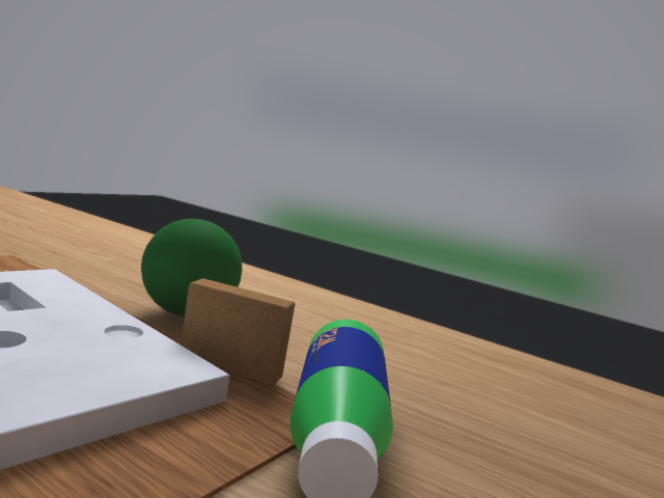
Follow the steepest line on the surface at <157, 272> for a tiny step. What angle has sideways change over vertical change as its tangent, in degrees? 0°.
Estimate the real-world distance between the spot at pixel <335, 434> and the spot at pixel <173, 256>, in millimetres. 212 mm.
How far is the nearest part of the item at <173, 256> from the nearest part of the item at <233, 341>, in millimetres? 35 mm.
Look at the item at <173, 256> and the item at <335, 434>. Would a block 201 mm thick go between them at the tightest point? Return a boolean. False
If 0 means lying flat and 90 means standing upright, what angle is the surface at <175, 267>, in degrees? 77°.
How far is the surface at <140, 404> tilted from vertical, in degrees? 1°.
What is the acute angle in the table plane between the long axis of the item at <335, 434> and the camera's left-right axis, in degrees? 87°.
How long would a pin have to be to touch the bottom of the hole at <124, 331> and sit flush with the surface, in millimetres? 3 mm.
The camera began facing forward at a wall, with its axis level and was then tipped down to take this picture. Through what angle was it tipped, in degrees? 10°.
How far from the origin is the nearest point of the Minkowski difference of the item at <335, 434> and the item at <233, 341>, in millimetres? 13 mm.
